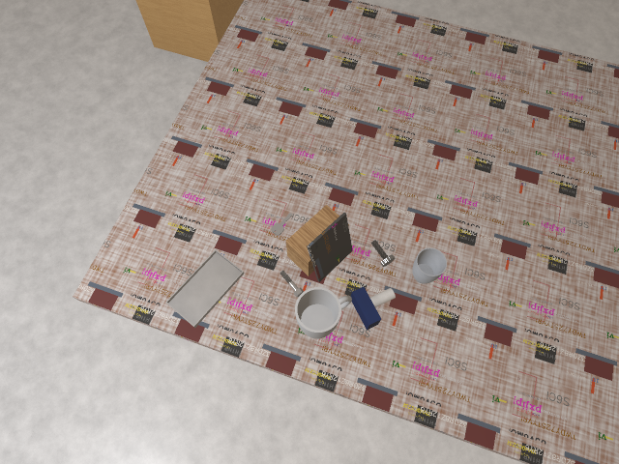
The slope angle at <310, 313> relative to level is 1 deg.
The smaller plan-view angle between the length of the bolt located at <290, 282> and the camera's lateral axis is 52 deg.
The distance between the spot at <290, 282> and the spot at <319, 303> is 6.6 cm.
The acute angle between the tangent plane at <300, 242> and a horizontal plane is 0 deg.
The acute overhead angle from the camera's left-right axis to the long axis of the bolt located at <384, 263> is 58 deg.
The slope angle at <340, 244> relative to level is 76 deg.
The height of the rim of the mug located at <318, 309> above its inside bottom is 7.5 cm.
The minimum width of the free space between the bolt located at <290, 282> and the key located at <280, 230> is 7.7 cm.
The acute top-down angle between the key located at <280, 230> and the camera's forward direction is 38 deg.
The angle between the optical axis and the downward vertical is 24 deg.
